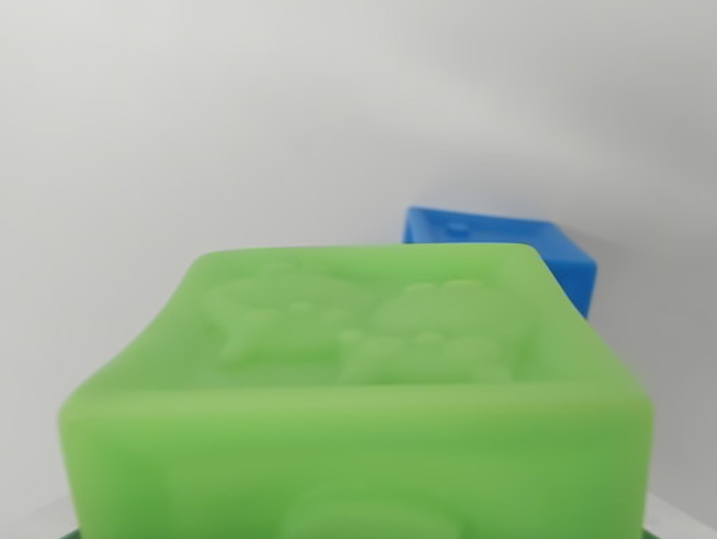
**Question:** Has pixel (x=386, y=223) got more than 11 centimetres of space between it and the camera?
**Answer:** yes

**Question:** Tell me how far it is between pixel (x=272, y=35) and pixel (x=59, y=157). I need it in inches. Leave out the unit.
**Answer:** 3

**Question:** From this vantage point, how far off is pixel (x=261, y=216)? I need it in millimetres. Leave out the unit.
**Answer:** 252

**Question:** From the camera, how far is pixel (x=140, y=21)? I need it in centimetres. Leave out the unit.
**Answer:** 23

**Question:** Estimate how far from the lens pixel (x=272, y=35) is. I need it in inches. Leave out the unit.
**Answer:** 9

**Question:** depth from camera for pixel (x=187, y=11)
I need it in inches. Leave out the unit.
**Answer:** 9

